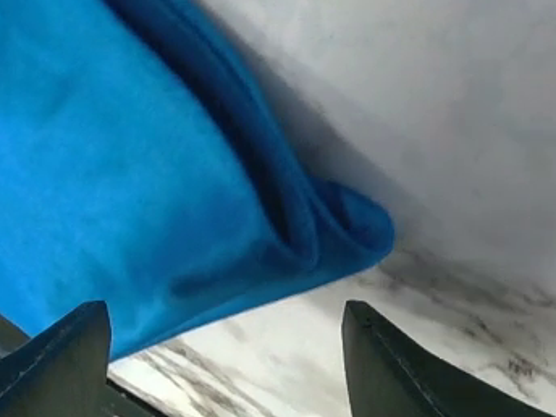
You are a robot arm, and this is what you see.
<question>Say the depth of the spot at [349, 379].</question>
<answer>5.6 in</answer>
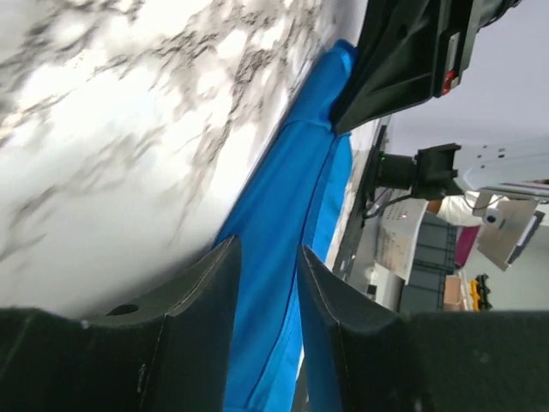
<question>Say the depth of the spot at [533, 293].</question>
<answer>98.8 in</answer>
